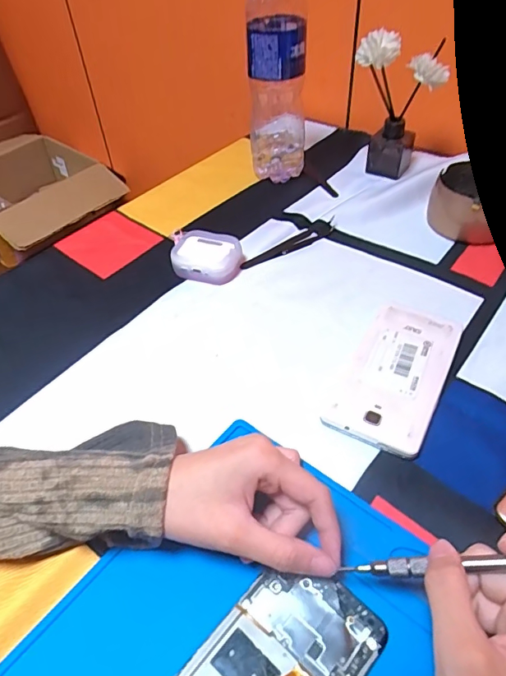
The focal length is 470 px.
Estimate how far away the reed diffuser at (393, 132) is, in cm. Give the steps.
Opposite edges: (381, 28), (396, 180)
True span ≈ 17.5 cm
Apparent span = √((396 − 381)² + (180 − 28)²) = 153 px
Depth = focal length × true span ÷ apparent span = 470 × 17.5 ÷ 153 = 53.8 cm
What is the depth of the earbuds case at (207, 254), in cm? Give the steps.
Opposite edges: (170, 257), (244, 257)
True span ≈ 7.3 cm
Apparent span = 244 − 170 = 74 px
Depth = focal length × true span ÷ apparent span = 470 × 7.3 ÷ 74 = 46.4 cm
